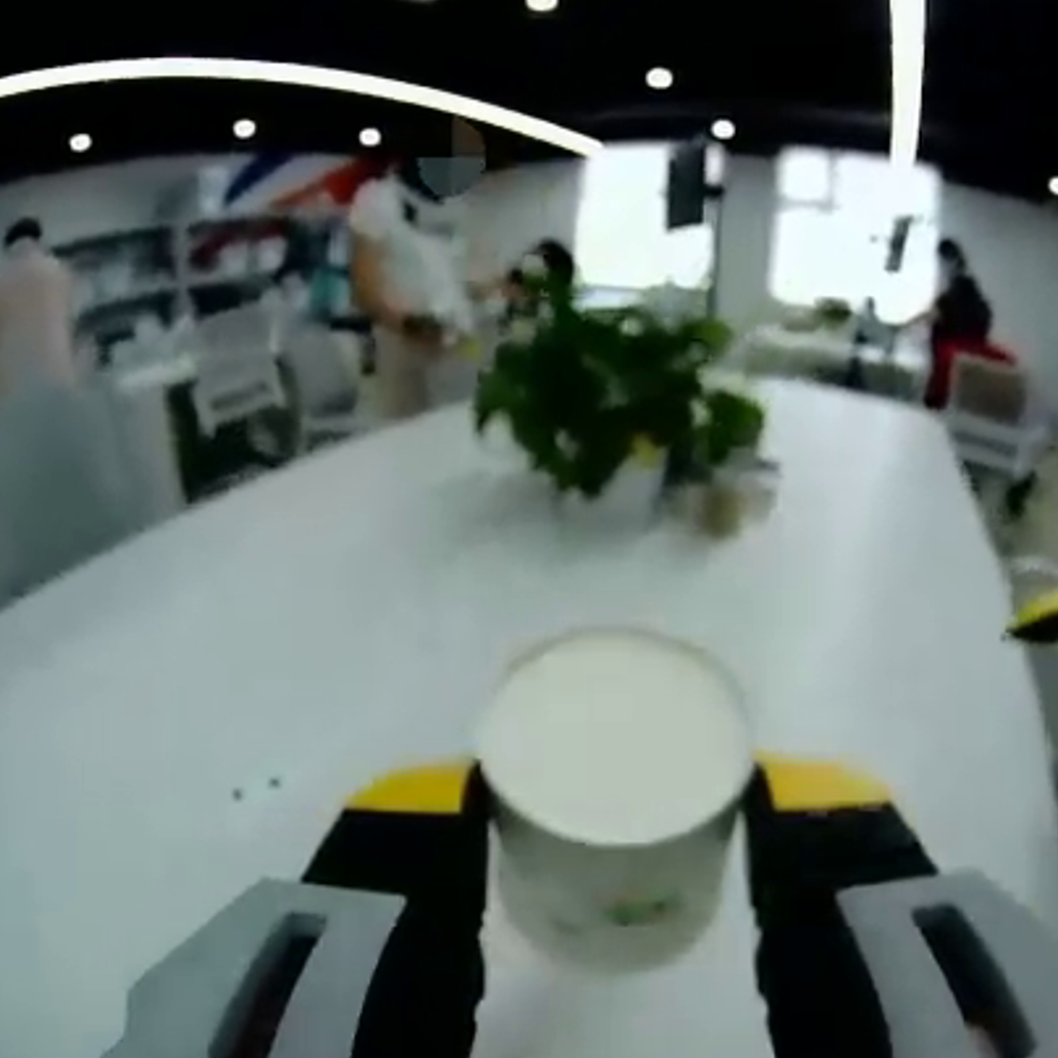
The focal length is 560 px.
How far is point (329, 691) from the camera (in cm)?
44.3
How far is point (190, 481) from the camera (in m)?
2.12
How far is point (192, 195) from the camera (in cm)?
317.3
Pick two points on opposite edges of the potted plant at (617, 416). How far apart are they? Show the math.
True span: about 24.9 cm
Edge pixels: (600, 493), (642, 308)
Span in the image = sqrt((642 - 600)^2 + (493 - 308)^2) = 190 px
